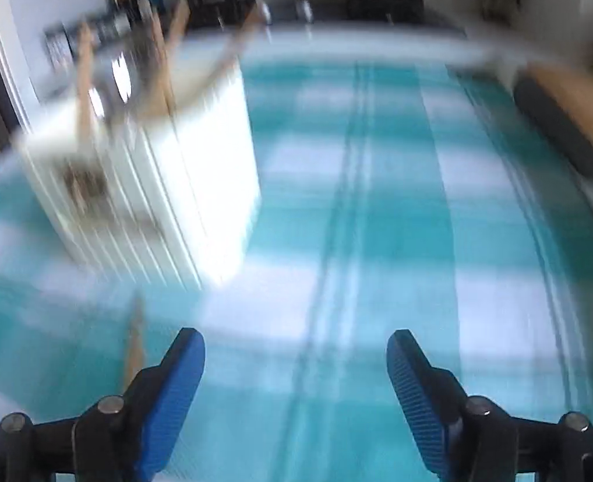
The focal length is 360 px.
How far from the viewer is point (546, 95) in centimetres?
34.8

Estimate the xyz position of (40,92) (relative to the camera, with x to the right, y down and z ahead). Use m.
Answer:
(-0.634, -0.366, 0.663)

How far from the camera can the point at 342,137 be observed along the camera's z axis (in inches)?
15.46

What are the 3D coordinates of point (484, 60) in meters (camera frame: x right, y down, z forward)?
(0.333, -0.317, 0.511)

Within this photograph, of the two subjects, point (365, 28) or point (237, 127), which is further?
point (365, 28)

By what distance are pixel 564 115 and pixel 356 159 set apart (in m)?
0.262

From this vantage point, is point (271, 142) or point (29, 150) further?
point (271, 142)

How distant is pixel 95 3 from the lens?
0.790 metres

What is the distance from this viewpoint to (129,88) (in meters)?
0.255

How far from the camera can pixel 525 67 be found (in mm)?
411

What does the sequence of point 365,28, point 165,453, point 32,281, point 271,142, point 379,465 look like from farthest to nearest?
point 365,28, point 271,142, point 32,281, point 379,465, point 165,453

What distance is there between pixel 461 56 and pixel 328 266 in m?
0.502

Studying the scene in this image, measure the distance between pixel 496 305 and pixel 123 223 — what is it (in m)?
0.263

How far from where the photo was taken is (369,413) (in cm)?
18.4

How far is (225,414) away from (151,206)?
131 mm

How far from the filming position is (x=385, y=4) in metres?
0.649

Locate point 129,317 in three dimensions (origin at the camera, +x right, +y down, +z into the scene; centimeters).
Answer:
(-12.3, 5.7, 24.0)

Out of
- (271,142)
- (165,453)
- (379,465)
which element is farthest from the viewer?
(271,142)

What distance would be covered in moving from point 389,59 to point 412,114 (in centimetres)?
19.5

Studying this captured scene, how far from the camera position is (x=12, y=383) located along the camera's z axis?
19.5 cm

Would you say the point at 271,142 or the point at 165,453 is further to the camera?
the point at 271,142

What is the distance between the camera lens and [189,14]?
2.416ft

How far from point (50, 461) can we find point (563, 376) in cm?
26.6
